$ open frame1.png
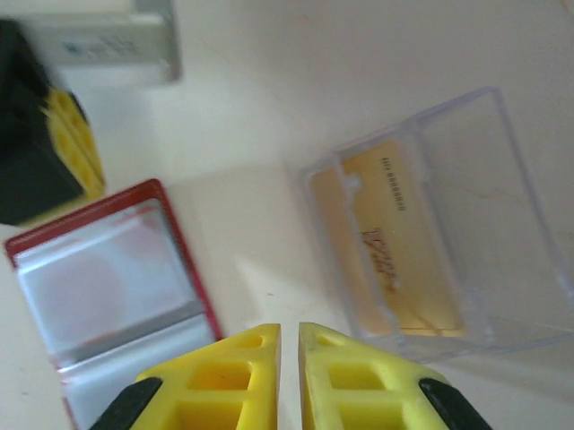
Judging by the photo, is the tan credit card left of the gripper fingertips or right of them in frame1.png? right
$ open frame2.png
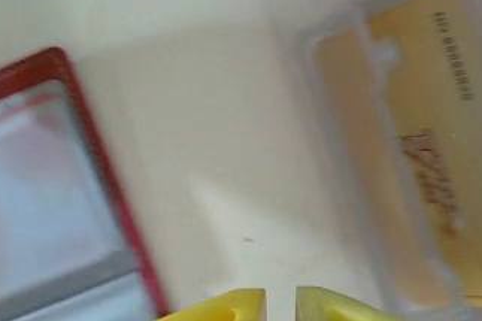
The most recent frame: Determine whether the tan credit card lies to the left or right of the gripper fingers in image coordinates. right
